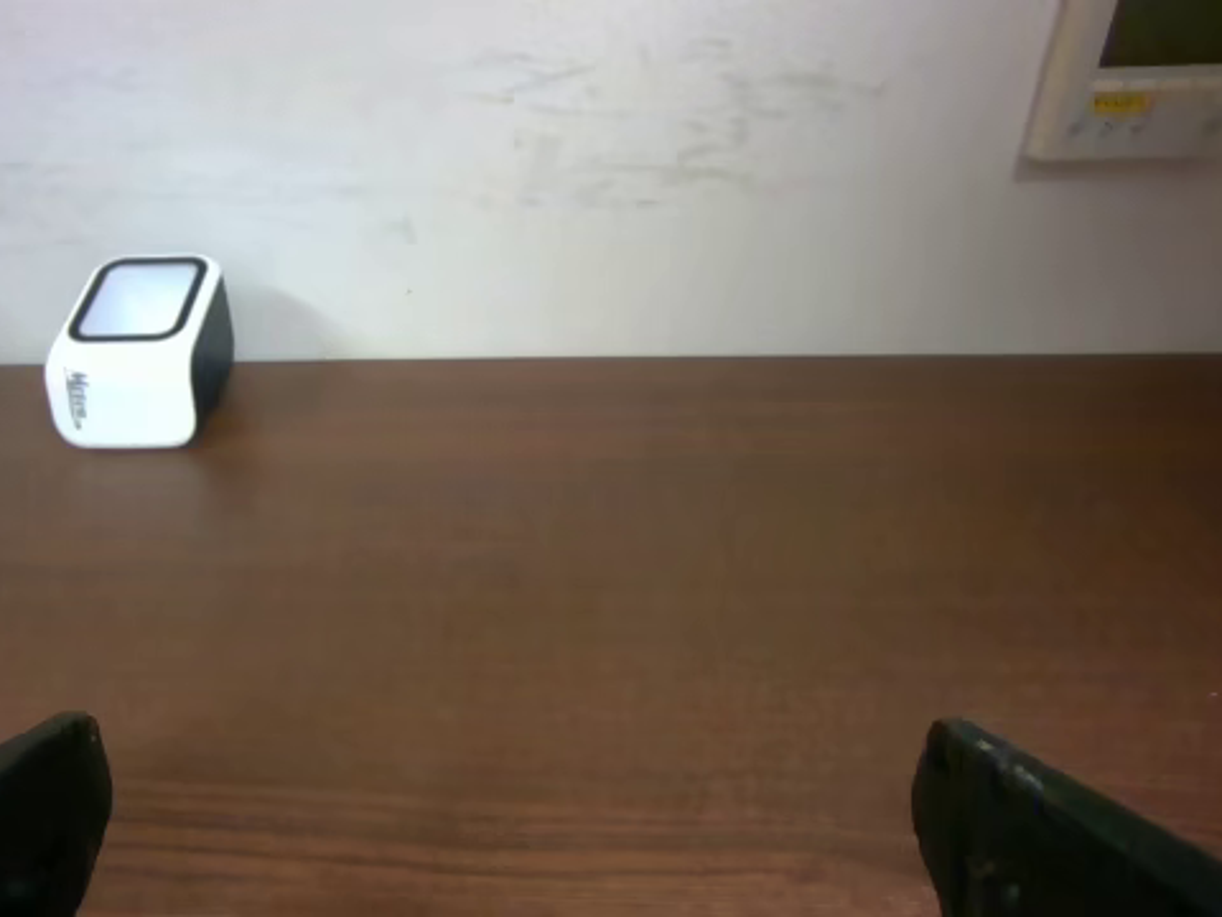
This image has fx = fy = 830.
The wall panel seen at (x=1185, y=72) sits 518 mm from the camera.
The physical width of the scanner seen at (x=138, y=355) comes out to 116 mm.
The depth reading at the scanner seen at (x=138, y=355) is 496 mm.
